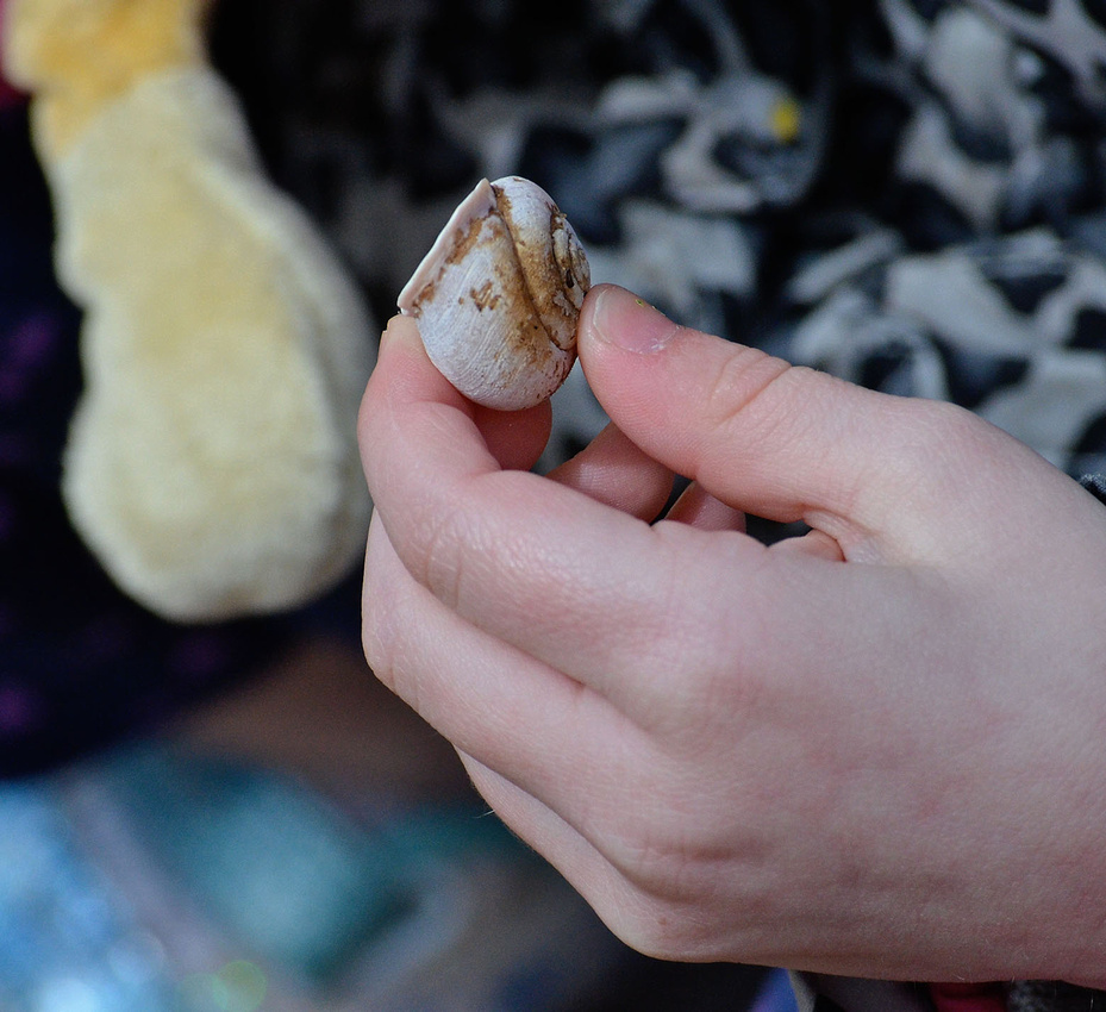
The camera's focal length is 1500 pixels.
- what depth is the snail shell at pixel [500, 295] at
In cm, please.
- 18.0 cm
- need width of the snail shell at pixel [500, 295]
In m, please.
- 0.028 m
